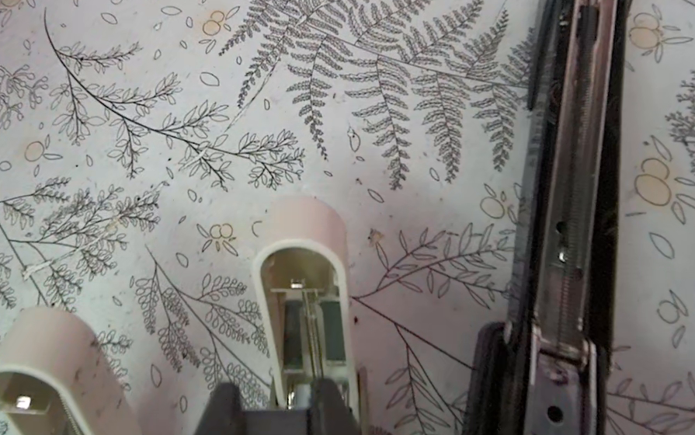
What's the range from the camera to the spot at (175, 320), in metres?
~0.19 m
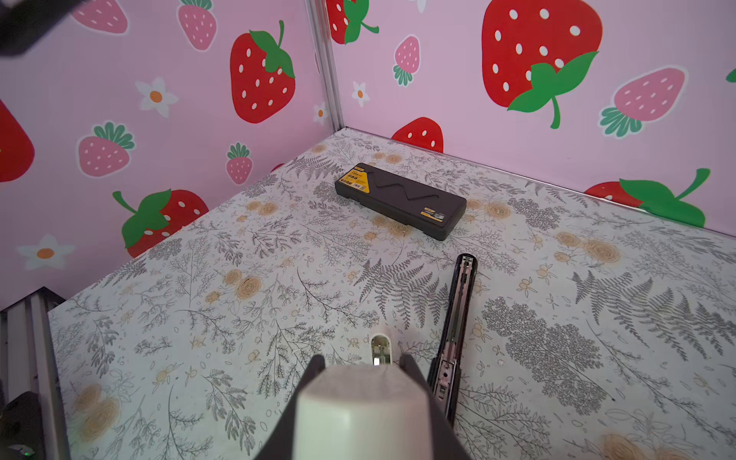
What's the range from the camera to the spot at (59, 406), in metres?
~0.32 m
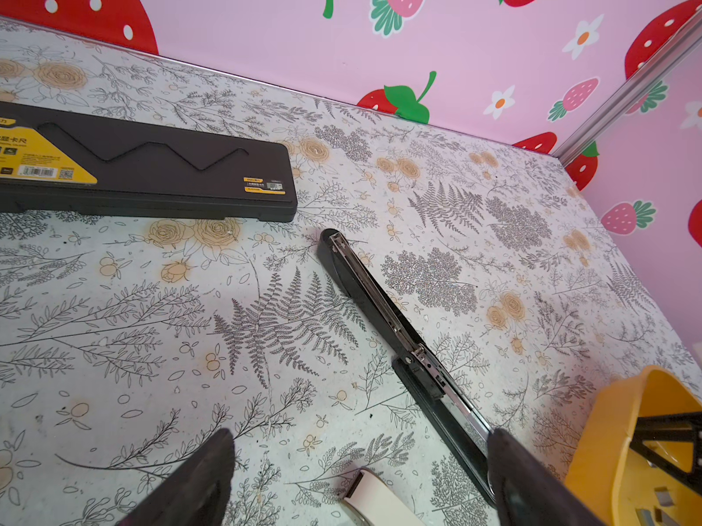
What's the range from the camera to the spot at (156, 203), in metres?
~0.26 m
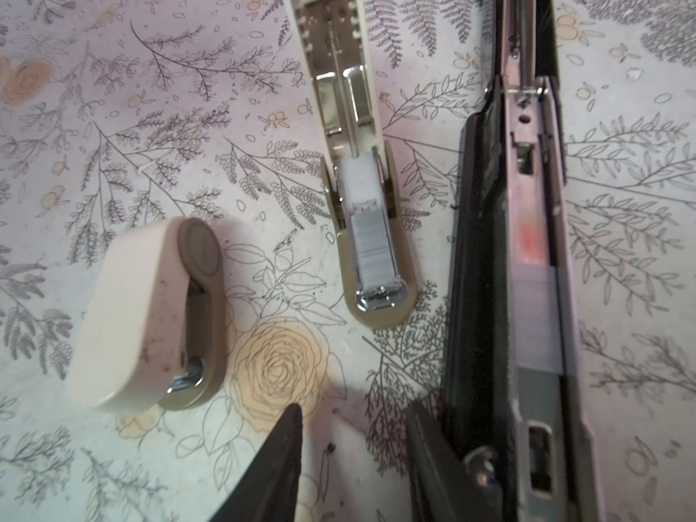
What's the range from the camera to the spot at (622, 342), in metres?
~0.10 m
